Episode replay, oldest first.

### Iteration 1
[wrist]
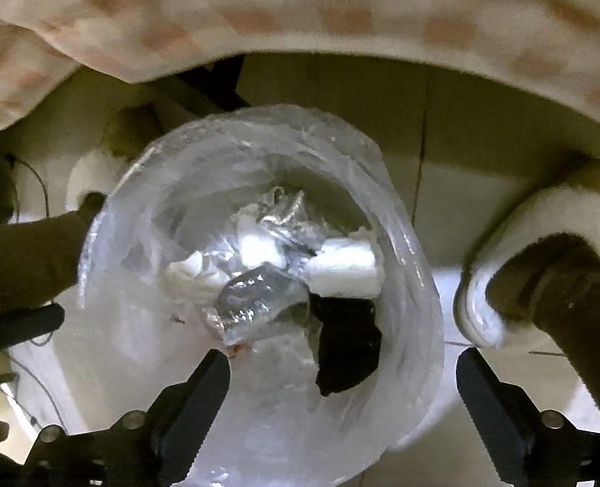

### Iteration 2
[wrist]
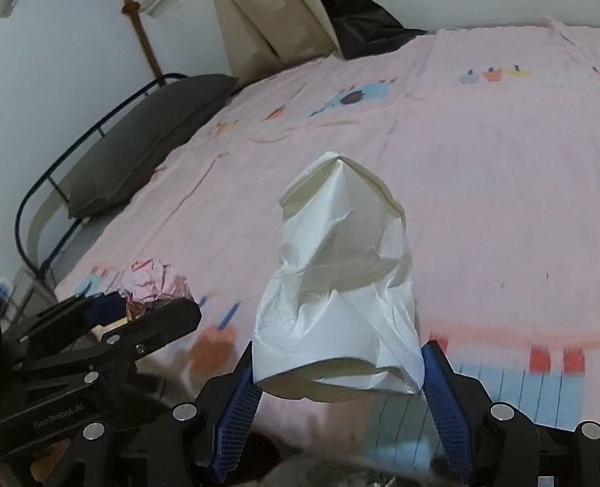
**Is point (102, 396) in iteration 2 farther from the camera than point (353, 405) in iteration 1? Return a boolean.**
false

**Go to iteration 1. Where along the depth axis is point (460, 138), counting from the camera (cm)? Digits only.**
31.0

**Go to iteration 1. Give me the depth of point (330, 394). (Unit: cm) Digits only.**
25.2

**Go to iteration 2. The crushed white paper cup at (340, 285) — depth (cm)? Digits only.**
11.2

